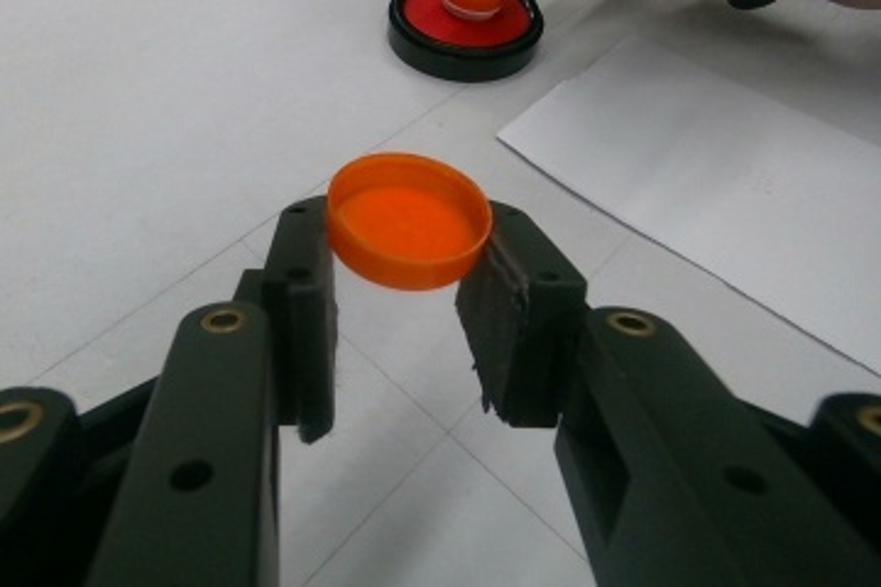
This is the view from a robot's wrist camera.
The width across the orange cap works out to 1.2 inches.
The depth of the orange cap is 4.2 inches.
